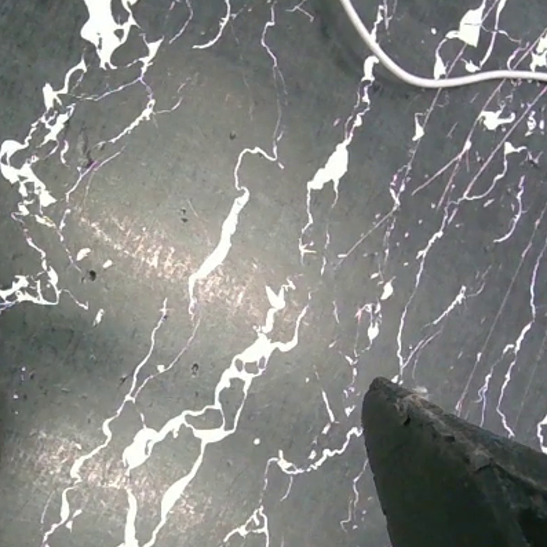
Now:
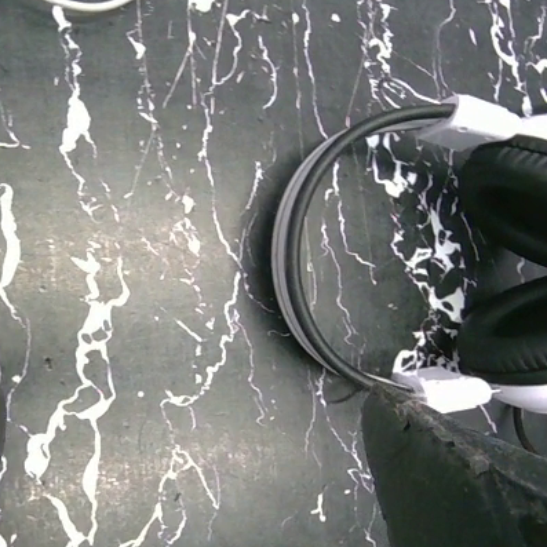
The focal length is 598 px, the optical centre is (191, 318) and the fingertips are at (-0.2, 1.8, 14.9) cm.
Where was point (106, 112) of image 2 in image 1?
[363, 172]
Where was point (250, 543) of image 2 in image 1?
out of view
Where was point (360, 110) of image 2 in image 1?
out of view
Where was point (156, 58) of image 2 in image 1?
[428, 148]
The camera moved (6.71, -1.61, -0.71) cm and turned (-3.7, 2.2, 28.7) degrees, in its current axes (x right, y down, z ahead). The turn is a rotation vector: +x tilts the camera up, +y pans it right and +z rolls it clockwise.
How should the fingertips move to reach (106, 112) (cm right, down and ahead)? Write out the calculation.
Same point in image 1: (363, 172)
Lens distortion: small
Without the rotation = (363, 172) rotated by (3.7, -2.2, -28.7) degrees = (241, 73)
Shift in x = 241 - 106 = 135 px
Pixels from centre = 241 - 191 = 50 px
Depth = (focal length * move right - pixels from centre * move ahead) / shift = (598 * 6.71 - 50 * (-0.71)) / 135 = (4012.58 - (-35.5)) / 135 = 4048.08 / 135 = 30.0 cm
Right of the camera = (x - centre x) * depth / focal length = (106 - 191) * 30.0 / 598 = -4.3 cm
Down from the camera = (y - centre y) * depth / focal length = (112 - 318) * 30.0 / 598 = -10.3 cm
Offset = (right, down, depth) - fingertips = (-4.3, -10.3, 30.0) - (-0.2, 1.8, 14.9) = (-4.1, -12.1, 15.1) cm
Is that point where the fingertips would close? no
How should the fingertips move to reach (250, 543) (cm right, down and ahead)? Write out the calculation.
Same point in image 1: out of view, so can't triangulate
Depth: about 32.3 cm
Right of the camera = (x - centre x) * depth / focal length = (250 - 191) * 32.3 / 598 = 3.2 cm
Down from the camera = (y - centre y) * depth / focal length = (543 - 318) * 32.3 / 598 = 12.2 cm
Offset = (right, down, depth) - fingertips = (3.2, 12.2, 32.3) - (-0.2, 1.8, 14.9) = (3.4, 10.4, 17.4) cm
Is that point where the fingertips would close? no
